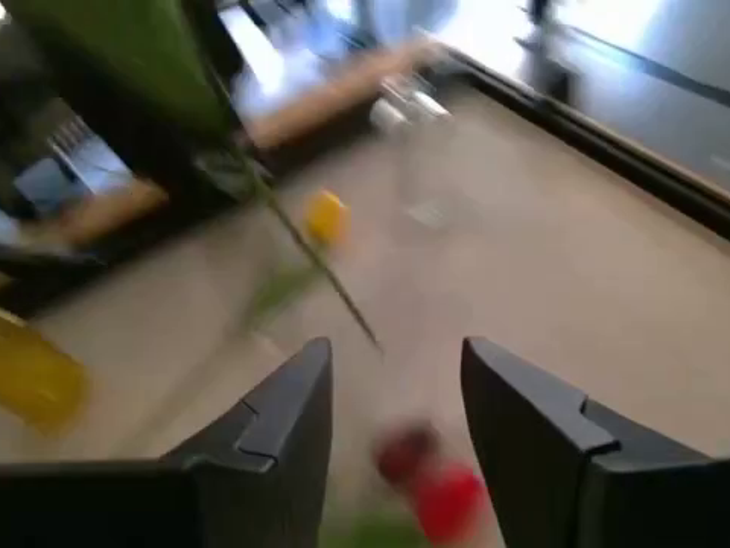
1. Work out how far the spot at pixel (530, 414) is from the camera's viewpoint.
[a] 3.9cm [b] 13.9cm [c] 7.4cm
c
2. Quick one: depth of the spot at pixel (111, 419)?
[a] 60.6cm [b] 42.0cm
b
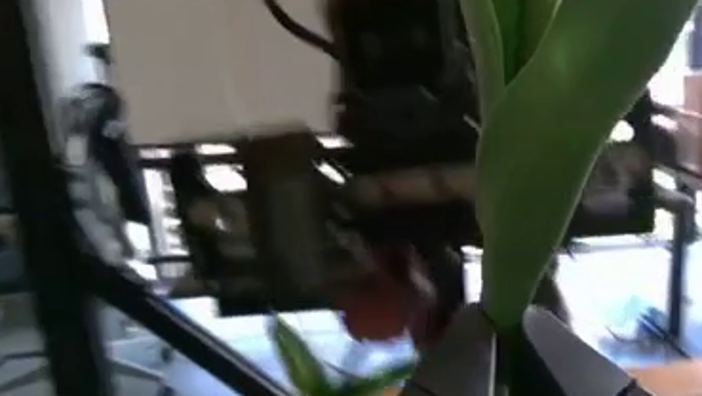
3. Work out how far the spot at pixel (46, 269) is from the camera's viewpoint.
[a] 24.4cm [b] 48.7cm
b
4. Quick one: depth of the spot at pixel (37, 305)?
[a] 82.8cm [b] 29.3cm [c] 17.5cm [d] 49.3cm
d
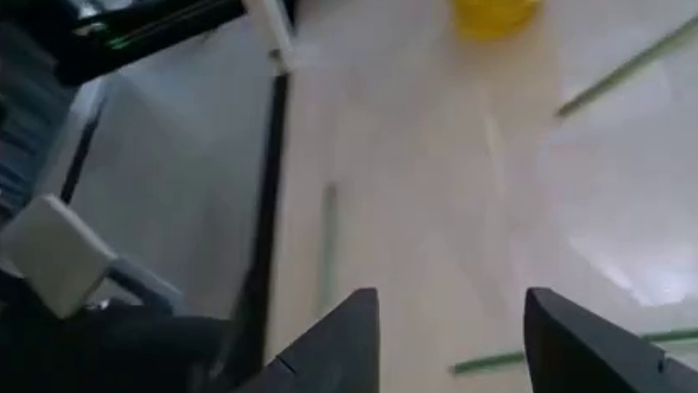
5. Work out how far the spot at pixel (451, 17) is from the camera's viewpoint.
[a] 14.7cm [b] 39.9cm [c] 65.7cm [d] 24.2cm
b
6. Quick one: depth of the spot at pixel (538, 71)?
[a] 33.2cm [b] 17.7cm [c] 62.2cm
a
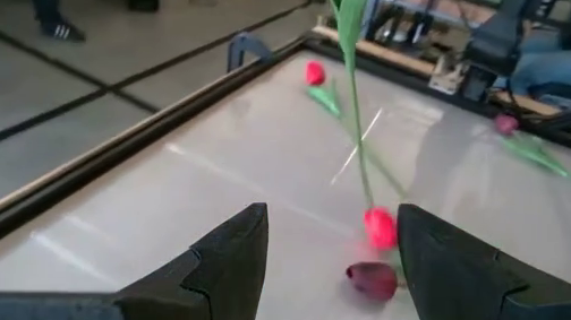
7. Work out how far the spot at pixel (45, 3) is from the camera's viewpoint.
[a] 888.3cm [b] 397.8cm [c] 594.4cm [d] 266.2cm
d
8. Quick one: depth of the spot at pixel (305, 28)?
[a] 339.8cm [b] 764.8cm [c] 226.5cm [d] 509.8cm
a
